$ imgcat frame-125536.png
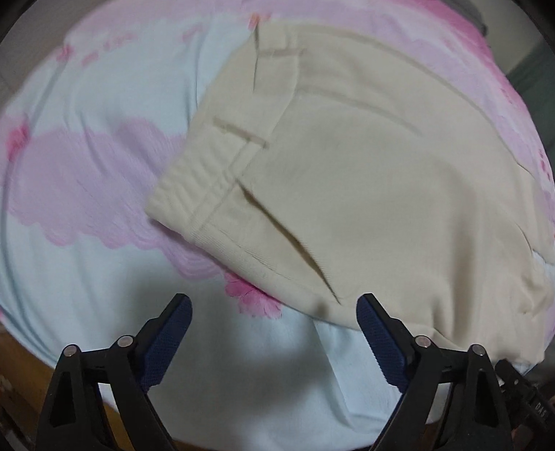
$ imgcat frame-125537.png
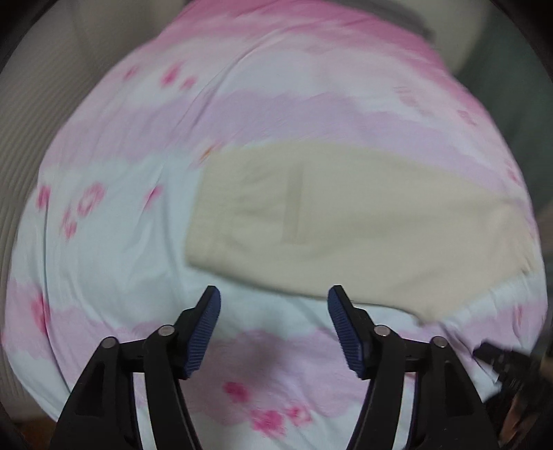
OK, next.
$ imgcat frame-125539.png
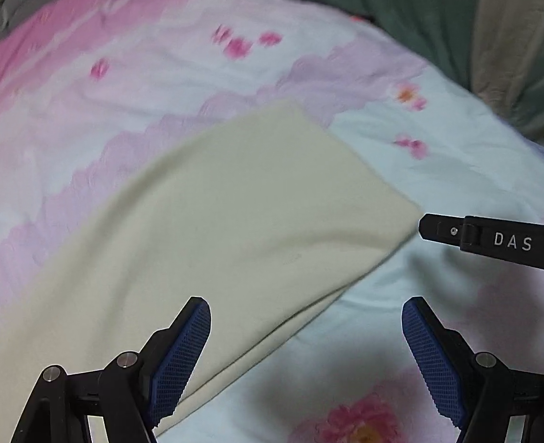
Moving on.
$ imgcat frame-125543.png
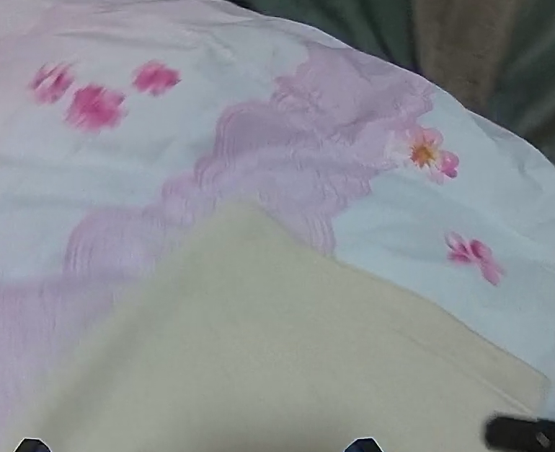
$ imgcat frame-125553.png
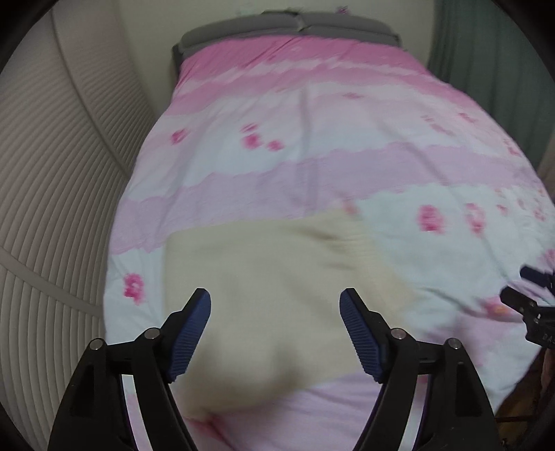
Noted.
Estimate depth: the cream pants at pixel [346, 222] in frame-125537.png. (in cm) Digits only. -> 25.5
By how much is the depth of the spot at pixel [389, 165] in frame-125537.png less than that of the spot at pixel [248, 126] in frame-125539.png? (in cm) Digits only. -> 5.5
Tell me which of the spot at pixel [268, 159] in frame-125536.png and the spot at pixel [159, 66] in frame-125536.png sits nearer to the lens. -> spot at pixel [268, 159] in frame-125536.png
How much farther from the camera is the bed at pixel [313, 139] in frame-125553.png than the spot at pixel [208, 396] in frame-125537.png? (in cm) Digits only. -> 23.4
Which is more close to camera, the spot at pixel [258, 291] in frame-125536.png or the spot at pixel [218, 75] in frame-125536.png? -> spot at pixel [258, 291] in frame-125536.png
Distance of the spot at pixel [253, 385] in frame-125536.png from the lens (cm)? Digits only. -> 12.0
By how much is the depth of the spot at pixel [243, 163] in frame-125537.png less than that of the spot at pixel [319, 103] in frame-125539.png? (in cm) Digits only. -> 8.1
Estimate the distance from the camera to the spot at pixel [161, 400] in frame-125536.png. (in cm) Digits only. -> 10.3
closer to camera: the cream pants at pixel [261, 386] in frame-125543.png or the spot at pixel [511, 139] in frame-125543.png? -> cream pants at pixel [261, 386] in frame-125543.png
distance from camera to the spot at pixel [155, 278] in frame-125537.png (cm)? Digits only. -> 23.1
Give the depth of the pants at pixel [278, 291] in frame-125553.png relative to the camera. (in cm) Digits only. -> 28.6
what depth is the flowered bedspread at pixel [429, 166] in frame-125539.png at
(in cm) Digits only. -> 29.5
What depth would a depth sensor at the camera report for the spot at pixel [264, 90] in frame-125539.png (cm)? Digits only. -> 37.5
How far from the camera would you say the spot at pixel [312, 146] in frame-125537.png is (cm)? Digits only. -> 28.8
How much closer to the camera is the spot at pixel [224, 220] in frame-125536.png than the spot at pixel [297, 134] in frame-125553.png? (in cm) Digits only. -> 29.2
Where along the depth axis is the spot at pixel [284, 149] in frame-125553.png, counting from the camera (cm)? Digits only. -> 41.4
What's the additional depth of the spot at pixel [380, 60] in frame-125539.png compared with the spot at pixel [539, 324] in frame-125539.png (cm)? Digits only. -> 17.1
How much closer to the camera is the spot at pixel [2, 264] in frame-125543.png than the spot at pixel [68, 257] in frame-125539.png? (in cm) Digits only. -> 6.1
